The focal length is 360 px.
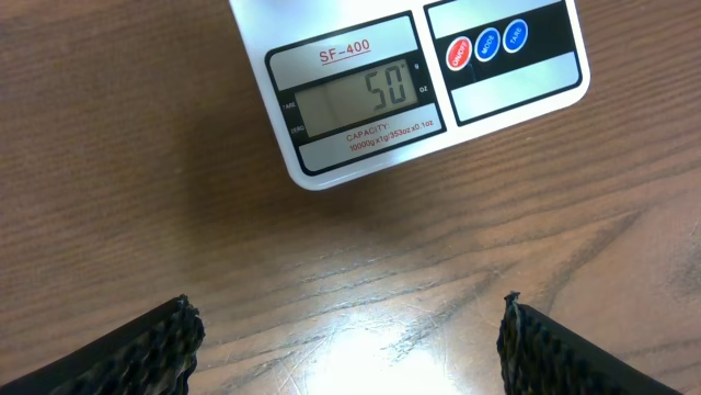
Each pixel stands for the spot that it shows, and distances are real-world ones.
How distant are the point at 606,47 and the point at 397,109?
12.6 centimetres

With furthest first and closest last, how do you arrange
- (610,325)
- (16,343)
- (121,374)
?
(610,325) > (16,343) > (121,374)

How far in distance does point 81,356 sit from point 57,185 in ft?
0.408

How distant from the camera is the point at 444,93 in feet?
0.521

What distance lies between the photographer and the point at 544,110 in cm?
16.9

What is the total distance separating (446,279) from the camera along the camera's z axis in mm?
173

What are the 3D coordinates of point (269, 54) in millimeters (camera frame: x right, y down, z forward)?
(-34, -59, 146)

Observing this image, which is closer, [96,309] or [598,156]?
[96,309]

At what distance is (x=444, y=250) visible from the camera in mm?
173

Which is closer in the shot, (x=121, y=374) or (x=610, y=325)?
(x=121, y=374)

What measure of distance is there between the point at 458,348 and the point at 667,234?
12.9 centimetres

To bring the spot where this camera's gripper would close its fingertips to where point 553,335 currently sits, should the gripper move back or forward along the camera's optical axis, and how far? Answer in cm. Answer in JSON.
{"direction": "back", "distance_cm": 1.8}

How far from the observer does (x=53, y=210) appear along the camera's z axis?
154 millimetres

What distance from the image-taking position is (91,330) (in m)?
0.154

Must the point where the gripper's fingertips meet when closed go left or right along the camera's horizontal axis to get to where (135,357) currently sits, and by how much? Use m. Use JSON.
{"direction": "left", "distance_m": 0.046}

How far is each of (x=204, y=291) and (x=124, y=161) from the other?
0.068 metres

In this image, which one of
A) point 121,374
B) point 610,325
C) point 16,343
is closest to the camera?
point 121,374

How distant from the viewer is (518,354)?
8.3 cm

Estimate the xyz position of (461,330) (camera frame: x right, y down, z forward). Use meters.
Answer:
(0.053, 0.065, 0.173)

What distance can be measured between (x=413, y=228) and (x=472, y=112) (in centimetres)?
6.0

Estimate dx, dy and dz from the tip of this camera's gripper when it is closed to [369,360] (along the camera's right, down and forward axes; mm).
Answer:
(9, 43, 72)

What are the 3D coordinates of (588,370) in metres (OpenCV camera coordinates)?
(0.047, 0.034, 0.070)

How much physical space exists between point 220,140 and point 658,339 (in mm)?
243

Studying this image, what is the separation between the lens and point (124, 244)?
0.515 ft

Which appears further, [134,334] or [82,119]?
[82,119]

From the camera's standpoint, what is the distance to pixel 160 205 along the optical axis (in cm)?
15.9

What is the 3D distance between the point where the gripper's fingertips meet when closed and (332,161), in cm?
7.7
